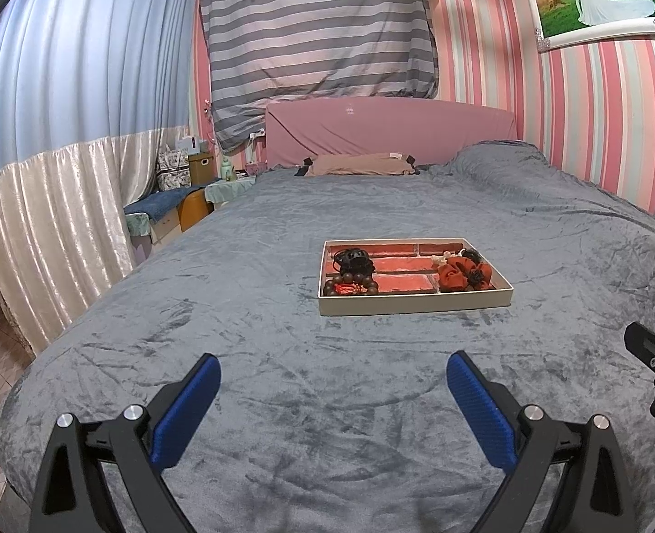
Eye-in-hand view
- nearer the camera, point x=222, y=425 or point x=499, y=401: Point x=499, y=401.
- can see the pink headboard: Yes.
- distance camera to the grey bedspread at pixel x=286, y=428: 0.254 metres.
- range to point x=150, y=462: 0.043 metres.
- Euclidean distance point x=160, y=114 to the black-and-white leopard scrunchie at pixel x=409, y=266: Not in frame.
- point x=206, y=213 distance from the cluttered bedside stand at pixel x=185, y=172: 0.386 metres.
